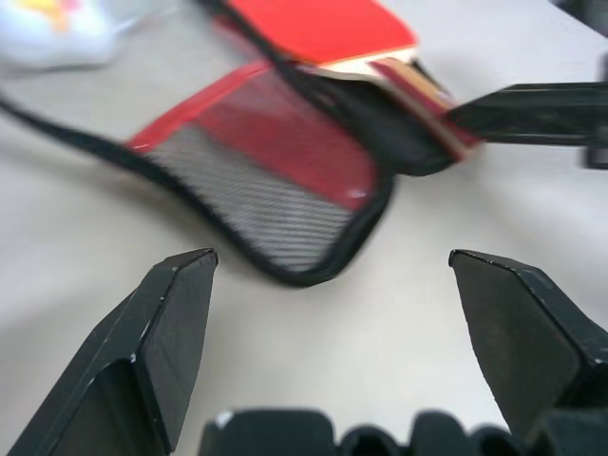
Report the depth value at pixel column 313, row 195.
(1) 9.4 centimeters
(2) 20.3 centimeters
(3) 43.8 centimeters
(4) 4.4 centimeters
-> 2
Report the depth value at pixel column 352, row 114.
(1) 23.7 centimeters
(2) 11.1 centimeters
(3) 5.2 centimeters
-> 1
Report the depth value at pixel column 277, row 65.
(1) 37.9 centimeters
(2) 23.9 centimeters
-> 2
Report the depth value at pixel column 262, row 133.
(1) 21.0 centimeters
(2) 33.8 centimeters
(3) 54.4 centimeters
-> 1
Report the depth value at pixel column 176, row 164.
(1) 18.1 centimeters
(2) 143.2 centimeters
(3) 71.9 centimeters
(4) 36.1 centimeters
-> 1
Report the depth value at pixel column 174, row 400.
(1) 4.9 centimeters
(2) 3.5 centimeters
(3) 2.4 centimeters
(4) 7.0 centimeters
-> 4
